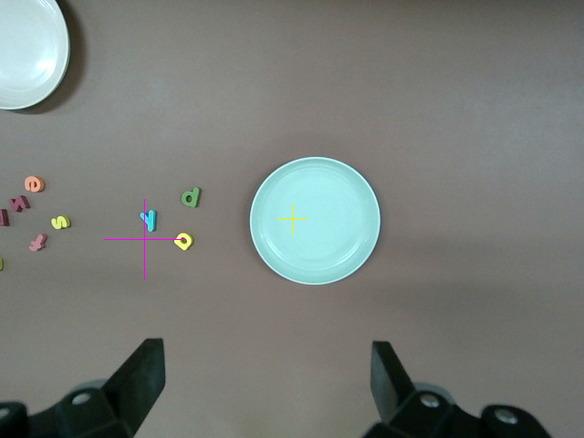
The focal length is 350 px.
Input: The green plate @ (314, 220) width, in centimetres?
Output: 20.1 cm
